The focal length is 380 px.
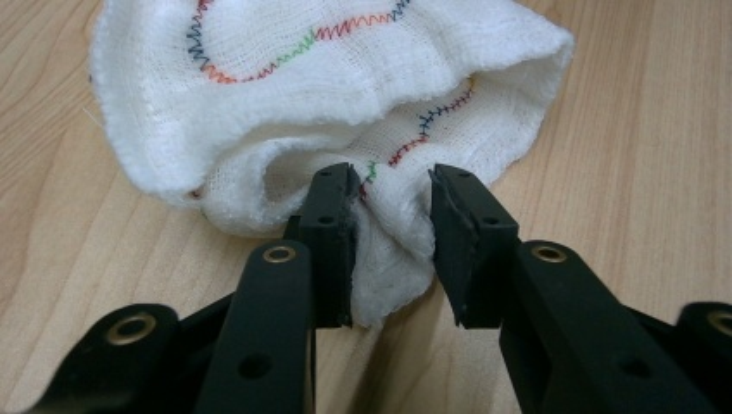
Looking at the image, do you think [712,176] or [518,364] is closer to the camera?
[518,364]

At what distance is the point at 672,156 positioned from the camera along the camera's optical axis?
12.9 cm

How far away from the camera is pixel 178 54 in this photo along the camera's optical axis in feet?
0.297

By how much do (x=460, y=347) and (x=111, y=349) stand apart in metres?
0.079

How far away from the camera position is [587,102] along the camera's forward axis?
137 mm

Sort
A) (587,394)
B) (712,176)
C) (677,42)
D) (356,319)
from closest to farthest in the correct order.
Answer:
(587,394), (356,319), (712,176), (677,42)

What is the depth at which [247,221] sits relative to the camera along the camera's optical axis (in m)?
0.091

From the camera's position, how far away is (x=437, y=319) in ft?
0.334

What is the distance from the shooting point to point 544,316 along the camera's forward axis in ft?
0.188

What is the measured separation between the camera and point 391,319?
0.323ft

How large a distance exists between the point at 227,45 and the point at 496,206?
0.075m

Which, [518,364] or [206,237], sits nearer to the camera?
[518,364]

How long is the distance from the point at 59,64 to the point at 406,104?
0.410 feet

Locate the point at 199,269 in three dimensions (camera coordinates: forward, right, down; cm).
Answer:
(10.4, -4.7, 1.7)

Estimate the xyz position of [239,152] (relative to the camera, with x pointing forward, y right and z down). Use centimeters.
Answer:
(8.7, -3.0, -1.3)

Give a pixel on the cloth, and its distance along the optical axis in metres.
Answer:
(346, 111), 0.089 metres

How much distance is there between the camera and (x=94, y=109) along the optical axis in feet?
0.410

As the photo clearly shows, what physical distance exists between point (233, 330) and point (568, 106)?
13.6 cm
